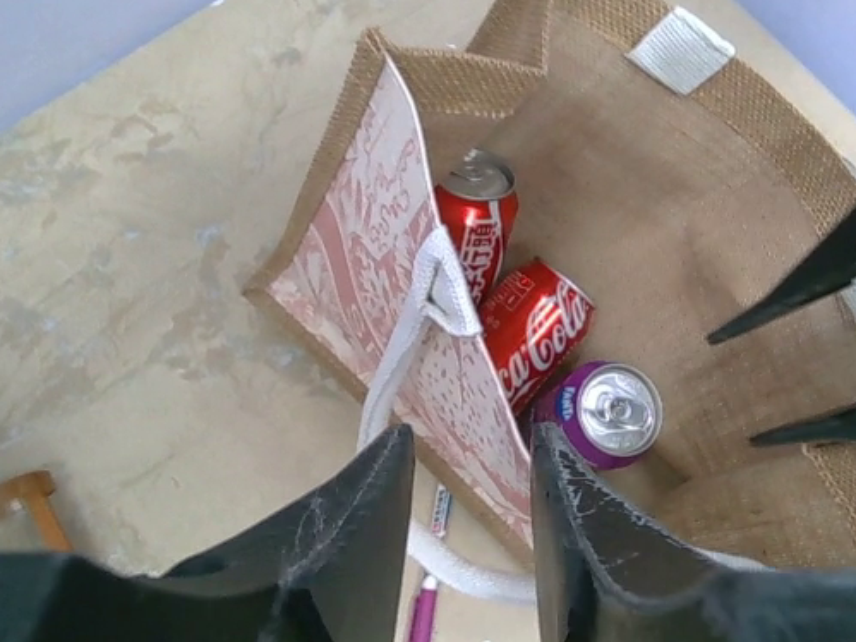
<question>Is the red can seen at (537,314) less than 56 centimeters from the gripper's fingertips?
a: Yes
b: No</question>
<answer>a</answer>
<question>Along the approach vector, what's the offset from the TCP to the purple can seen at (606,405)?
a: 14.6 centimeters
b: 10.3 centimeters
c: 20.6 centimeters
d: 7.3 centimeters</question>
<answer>a</answer>
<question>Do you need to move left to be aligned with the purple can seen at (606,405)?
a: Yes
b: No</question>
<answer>b</answer>
